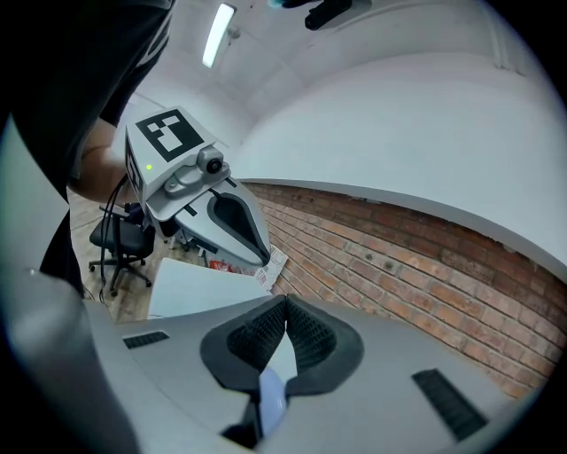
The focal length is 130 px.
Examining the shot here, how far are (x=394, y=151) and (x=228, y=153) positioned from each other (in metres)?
3.096

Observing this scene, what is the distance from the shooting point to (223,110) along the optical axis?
2.260 m

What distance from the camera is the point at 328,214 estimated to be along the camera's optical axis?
739 mm

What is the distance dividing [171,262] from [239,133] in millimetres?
3181

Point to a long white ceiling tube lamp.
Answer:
(216, 36)

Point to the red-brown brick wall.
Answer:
(426, 257)

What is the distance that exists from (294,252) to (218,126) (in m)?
3.178

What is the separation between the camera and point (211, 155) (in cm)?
10.6

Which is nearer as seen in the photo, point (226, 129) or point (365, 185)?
point (365, 185)

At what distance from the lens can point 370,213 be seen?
22.17 inches

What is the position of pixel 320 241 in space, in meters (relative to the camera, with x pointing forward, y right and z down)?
(0.712, 0.197, 0.078)

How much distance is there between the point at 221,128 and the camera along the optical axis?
94.05 inches

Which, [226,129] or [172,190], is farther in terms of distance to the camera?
[226,129]

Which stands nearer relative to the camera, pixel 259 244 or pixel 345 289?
pixel 259 244

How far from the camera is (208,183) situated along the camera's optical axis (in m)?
0.121

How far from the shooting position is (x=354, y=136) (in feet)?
1.974

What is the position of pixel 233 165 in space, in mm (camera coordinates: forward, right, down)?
(2771, -1148, -1406)

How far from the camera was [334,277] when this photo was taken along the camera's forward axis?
58.2 cm

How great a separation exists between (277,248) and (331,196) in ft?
1.557
